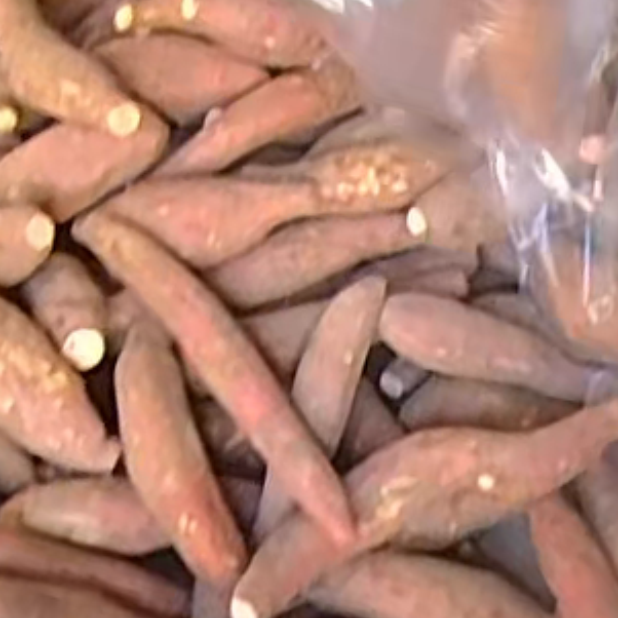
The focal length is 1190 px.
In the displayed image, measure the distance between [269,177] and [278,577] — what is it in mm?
198

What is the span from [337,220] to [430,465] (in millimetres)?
136

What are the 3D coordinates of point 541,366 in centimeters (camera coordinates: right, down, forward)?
(11.4, 2.8, 57.9)

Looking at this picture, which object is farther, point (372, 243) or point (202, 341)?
point (372, 243)

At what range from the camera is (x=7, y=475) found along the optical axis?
0.537m

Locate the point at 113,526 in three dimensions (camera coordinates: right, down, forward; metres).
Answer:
(-0.085, 0.095, 0.528)

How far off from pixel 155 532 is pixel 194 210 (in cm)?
15.0

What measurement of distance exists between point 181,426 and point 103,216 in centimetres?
11.2

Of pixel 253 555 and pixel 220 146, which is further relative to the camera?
pixel 220 146

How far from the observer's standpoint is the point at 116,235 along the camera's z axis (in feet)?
1.807

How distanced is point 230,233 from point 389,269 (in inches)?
3.51

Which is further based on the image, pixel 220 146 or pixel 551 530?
pixel 220 146

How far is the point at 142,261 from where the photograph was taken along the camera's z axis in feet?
1.794

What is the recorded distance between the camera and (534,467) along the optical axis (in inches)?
20.48

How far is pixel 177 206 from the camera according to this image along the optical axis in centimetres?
56.9

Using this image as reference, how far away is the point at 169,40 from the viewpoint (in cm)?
62.3

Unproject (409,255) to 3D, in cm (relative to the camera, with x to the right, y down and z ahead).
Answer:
(5.2, -2.8, 61.1)

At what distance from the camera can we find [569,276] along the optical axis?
1.879ft

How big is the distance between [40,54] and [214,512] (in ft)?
0.770

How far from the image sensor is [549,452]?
525mm

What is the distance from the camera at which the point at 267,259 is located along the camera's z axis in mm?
589
